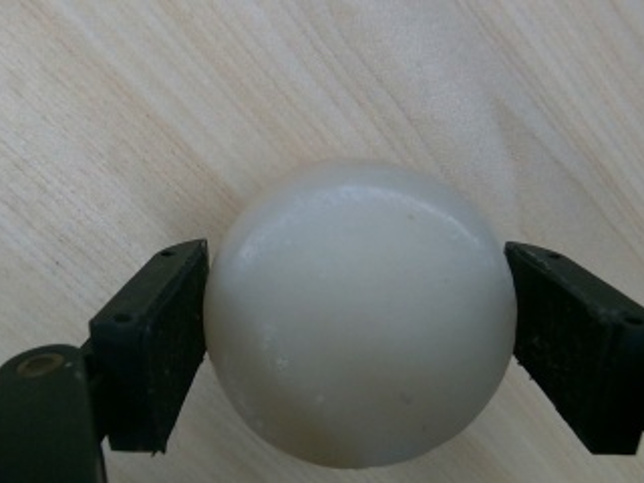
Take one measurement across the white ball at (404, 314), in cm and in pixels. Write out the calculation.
Actual size ≈ 5.7 cm
Endpoints: (206, 314), (514, 314)
Size in the image = 514 - 206 = 308 px
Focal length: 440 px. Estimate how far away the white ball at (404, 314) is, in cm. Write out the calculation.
Distance from the camera = focal length × actual size / size in the image = 440 × 5.7 / 308 = 8.1 cm
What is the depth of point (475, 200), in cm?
12.6
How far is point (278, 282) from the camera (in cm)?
7.5
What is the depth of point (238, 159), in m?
0.12
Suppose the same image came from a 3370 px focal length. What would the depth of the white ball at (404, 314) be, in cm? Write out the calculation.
Distance from the camera = focal length × actual size / size in the image = 3370 × 5.7 / 308 = 62.4 cm
